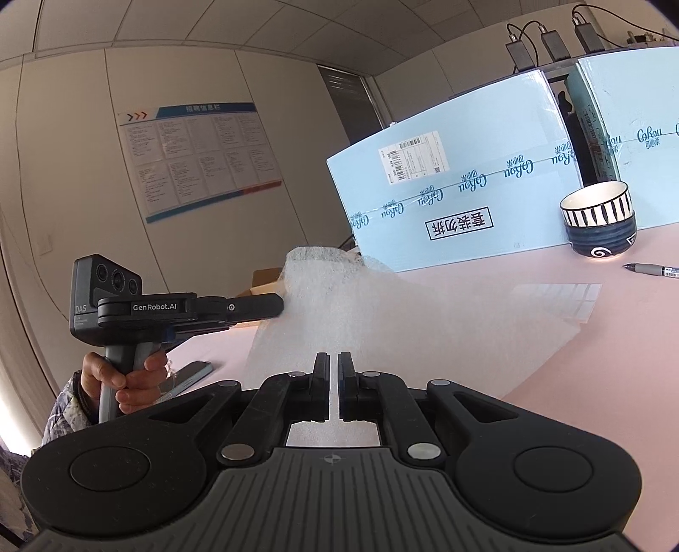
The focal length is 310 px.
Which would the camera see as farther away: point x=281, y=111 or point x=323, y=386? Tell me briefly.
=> Point x=281, y=111 is the more distant one.
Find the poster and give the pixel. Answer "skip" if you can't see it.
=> x=200, y=159
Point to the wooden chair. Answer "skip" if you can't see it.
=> skip
